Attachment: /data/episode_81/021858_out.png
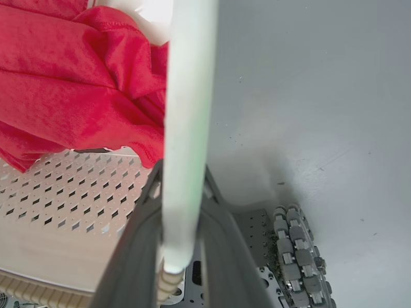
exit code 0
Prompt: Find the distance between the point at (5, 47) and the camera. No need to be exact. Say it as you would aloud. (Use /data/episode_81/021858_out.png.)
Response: seventeen centimetres

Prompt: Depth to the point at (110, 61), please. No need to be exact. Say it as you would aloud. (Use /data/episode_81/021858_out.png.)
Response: twenty centimetres

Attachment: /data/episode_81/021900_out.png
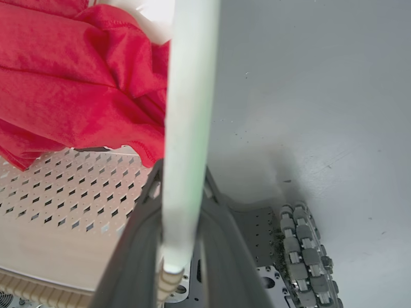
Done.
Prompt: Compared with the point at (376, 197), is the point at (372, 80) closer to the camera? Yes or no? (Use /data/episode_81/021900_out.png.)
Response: yes

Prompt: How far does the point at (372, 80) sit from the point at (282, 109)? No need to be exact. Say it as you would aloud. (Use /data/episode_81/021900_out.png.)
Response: eight centimetres

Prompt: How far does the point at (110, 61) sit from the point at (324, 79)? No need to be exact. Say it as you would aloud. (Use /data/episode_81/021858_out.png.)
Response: twenty-one centimetres

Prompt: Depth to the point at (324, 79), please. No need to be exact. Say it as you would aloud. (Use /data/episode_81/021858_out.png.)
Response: twenty-seven centimetres

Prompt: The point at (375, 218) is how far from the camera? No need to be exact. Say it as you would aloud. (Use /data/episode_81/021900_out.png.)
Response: thirty-one centimetres

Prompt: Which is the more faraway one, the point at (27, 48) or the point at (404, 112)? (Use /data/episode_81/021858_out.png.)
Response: the point at (404, 112)

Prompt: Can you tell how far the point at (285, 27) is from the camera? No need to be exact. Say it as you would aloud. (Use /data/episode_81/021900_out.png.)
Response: twenty-five centimetres

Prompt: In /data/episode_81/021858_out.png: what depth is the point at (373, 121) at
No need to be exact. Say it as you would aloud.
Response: twenty-eight centimetres

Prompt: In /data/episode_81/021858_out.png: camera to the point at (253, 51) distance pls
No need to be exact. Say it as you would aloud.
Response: twenty-seven centimetres

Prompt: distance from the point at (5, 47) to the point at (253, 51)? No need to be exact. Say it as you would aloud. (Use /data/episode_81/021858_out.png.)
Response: twenty-two centimetres

